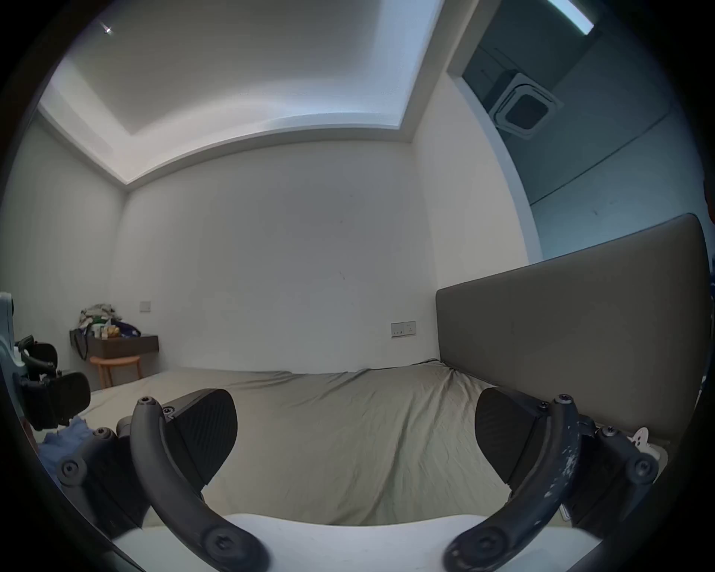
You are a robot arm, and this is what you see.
Query: How far does the spot at pixel 346,134 lie from the point of view of this shot, in meters? Round it.
Result: 1.5
Query: Is the spot at pixel 327,339 further away from the camera than the spot at pixel 386,465? (yes/no)
Result: Yes.
Query: In three-dimensional space, how far apart are the spot at pixel 221,301 and the spot at pixel 327,339, in meters? Round it.
Result: 0.8
Query: Is the spot at pixel 221,301 in front of the spot at pixel 347,429, as seen from the camera? (yes/no)
Result: No.
Query: depth from camera for the spot at pixel 376,233
In meters, please. Round it.
Result: 1.5
Query: Quick one: depth of the spot at pixel 387,222, in meters? Round it.
Result: 1.5
